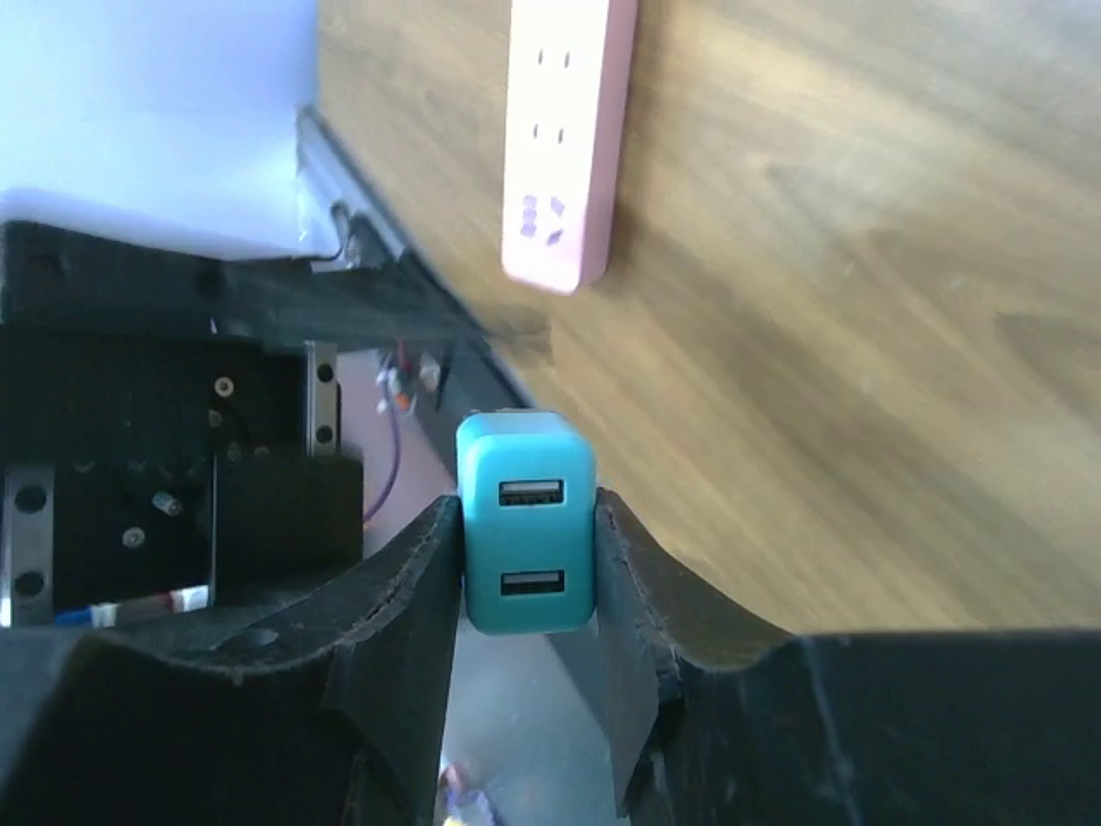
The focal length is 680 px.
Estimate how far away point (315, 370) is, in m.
0.219
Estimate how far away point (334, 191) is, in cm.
65.0
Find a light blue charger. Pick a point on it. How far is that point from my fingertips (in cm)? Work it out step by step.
Where the fingertips would meet: pixel (530, 506), depth ≈ 14.9 cm
Light blue charger: pixel (525, 463), depth ≈ 12.9 cm
Forward = object depth − fingertip depth = 12.9 − 14.9 = -2.0 cm
Right of the fingertips ≈ 0.0 cm
Down from the fingertips ≈ -1.1 cm
Straight-line distance = √(forward² + right² + down²) = √((-2.0)² + 0.0² + (-1.1)²) = 2.3 cm
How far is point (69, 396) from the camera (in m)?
0.162
